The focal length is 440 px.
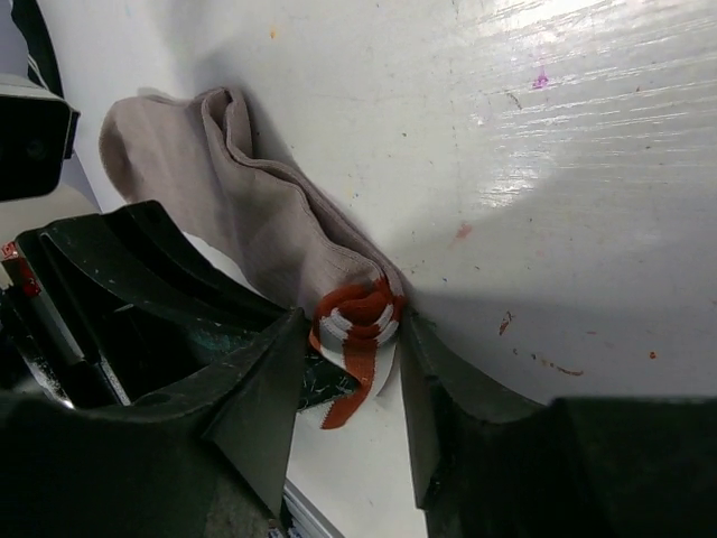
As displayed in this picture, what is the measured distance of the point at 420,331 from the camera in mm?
121

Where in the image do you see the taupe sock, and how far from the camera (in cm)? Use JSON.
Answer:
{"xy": [252, 207], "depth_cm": 18.2}

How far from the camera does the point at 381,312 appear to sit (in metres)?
0.14

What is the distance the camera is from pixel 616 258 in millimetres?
88

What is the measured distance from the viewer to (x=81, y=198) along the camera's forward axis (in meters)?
0.20

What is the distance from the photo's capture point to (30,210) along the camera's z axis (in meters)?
0.18

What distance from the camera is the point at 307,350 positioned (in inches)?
6.32

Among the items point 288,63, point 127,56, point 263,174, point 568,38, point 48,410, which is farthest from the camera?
point 127,56

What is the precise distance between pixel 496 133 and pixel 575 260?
0.03 metres

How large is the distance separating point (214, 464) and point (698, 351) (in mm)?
89

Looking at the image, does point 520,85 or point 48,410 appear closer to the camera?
point 48,410

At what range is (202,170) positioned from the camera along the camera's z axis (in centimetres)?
21.1

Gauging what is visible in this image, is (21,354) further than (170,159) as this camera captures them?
No

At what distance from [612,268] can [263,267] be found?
0.14 meters

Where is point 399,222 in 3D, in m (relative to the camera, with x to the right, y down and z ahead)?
(0.010, -0.013, 0.134)

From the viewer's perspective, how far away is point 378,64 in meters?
0.12

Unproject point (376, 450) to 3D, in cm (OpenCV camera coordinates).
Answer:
(0.4, 8.8, 21.2)

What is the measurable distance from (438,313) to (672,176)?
0.246 feet
